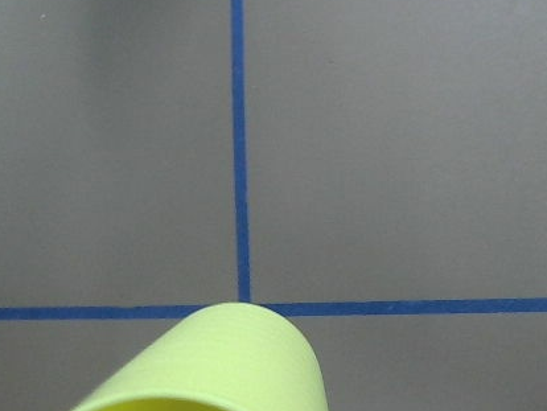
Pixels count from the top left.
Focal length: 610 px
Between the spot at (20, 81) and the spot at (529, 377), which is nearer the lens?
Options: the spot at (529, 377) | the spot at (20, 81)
the spot at (529, 377)
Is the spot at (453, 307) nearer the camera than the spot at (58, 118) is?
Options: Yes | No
Yes
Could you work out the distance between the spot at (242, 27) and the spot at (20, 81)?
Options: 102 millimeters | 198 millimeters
198 millimeters
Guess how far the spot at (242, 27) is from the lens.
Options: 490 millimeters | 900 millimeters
490 millimeters
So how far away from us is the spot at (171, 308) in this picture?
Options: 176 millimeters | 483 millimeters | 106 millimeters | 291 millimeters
483 millimeters
